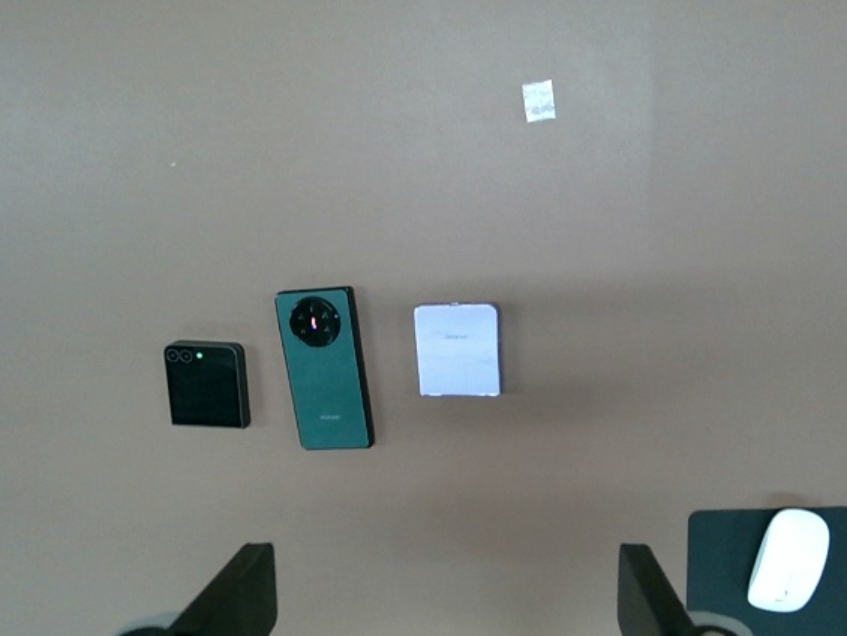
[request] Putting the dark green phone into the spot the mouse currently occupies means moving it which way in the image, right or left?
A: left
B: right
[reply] B
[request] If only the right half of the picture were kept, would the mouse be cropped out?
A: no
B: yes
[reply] A
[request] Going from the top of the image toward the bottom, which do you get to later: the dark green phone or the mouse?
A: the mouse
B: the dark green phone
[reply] A
